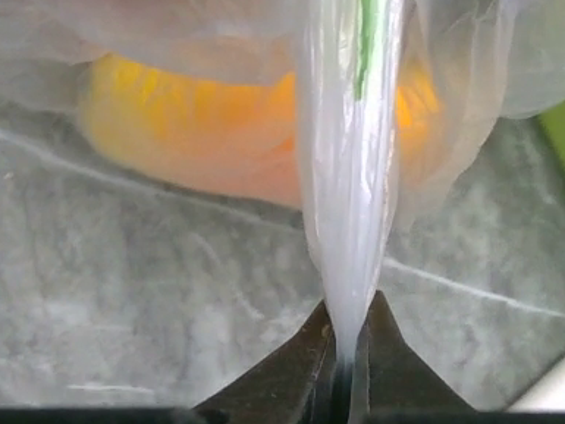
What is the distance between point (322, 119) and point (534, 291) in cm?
26.1

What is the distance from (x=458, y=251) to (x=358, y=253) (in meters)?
0.212

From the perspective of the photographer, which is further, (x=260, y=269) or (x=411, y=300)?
(x=411, y=300)

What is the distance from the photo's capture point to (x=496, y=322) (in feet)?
1.039

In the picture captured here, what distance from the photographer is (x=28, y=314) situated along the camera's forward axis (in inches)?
9.40

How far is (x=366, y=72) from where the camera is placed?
10.3cm

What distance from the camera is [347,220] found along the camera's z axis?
106mm

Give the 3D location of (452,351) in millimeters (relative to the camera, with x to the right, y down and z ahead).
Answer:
(85, 69, 307)

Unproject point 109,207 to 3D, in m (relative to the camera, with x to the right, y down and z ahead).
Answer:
(-0.062, -0.001, 0.246)

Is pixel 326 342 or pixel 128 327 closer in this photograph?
pixel 326 342

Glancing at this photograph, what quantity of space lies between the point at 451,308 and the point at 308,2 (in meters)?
0.232

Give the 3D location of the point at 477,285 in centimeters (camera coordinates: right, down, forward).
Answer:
(9.8, 3.7, 31.0)

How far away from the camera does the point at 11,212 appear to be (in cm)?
23.5

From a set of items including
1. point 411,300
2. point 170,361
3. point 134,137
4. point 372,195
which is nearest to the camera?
point 372,195

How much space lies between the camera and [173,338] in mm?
257

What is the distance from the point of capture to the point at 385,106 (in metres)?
0.105

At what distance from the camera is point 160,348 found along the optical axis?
0.256 m

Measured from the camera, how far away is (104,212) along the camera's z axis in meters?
0.245

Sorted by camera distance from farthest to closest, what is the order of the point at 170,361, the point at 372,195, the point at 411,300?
the point at 411,300, the point at 170,361, the point at 372,195

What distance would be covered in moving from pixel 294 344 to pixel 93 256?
0.508ft

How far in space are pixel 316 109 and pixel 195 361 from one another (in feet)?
0.586

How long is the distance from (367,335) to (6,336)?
17.0 centimetres

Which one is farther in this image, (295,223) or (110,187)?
(295,223)
